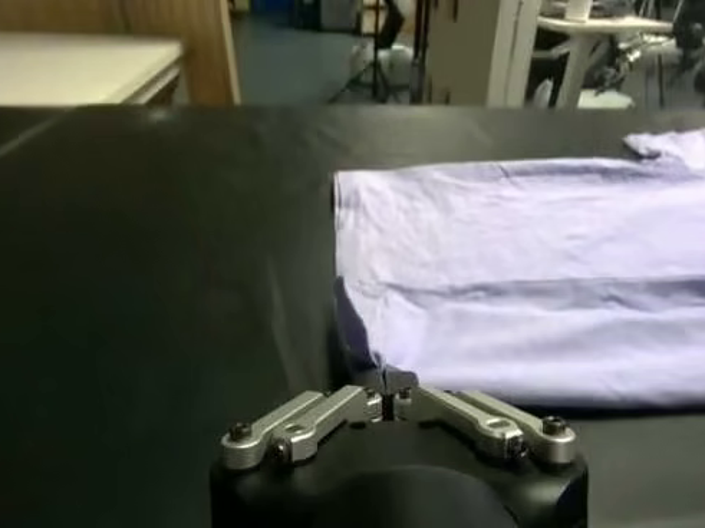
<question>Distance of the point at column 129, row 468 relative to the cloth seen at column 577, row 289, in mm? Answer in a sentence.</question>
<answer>Going straight from the cloth seen at column 577, row 289 to the point at column 129, row 468 covers 267mm.</answer>
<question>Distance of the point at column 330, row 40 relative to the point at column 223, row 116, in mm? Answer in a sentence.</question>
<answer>Going straight from the point at column 223, row 116 to the point at column 330, row 40 covers 5213mm.</answer>
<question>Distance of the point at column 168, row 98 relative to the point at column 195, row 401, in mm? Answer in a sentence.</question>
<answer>Going straight from the point at column 195, row 401 to the point at column 168, row 98 covers 1068mm.</answer>
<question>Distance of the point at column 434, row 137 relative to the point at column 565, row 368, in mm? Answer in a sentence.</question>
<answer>Going straight from the point at column 565, row 368 to the point at column 434, row 137 covers 356mm.</answer>
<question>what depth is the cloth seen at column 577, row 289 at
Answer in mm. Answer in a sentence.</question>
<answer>Relative to the camera, the cloth seen at column 577, row 289 sits at a depth of 295mm.</answer>
